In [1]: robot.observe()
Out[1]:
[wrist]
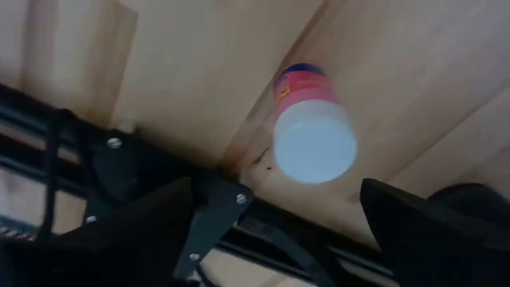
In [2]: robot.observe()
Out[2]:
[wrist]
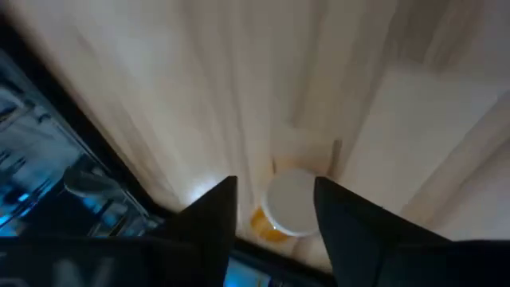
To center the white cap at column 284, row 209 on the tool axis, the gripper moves 0.007 m right and 0.034 m down.
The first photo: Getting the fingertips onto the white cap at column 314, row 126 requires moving 0.015 m right, 0.024 m up and 0.014 m forward.
